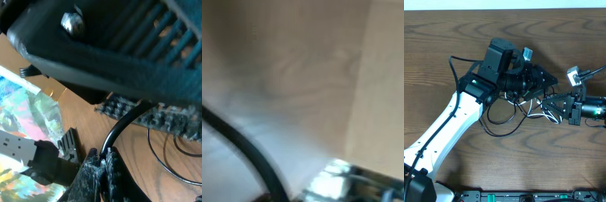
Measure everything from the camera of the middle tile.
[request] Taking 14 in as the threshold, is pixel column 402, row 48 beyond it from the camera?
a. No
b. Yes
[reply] b
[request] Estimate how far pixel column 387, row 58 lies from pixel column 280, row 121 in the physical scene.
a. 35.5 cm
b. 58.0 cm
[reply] a
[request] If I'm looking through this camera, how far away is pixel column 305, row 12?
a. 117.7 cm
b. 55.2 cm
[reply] b
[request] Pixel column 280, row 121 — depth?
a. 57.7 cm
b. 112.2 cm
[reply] a
